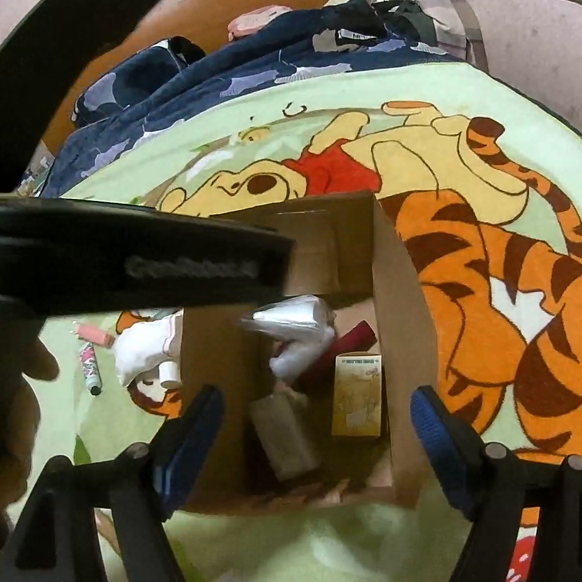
### Which wording, closer to or farther from, turns 'the tan block at [285, 439] is ___ the lens than the pink tube' into an incorrect statement?
farther from

### When adding a border on one side to centre the pink tube, which side is left without a border, right or left?
right

### The arm must reach the pink tube, starting from the tan block at [285, 439]; which direction across the image is that, left or right?
left

### Which side edge of the image, left or right, would the open cardboard box at [402, 309] reach first if pushed sideways along the shortest route out?
right

